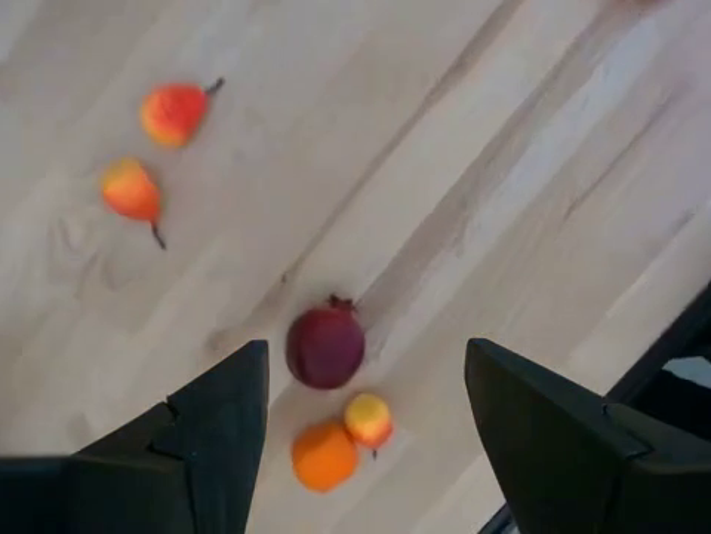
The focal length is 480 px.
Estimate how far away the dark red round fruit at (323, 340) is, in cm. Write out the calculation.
True size ≈ 4.9 cm
Edge pixels: (306, 310), (347, 380)
Size in the image = √((347 − 306)² + (380 − 310)²) = 81 px
Depth = focal length × true size ÷ size in the image = 480 × 4.9 ÷ 81 = 29.0 cm
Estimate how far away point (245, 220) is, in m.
0.292
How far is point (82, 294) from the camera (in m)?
0.295
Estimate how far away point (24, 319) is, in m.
0.296
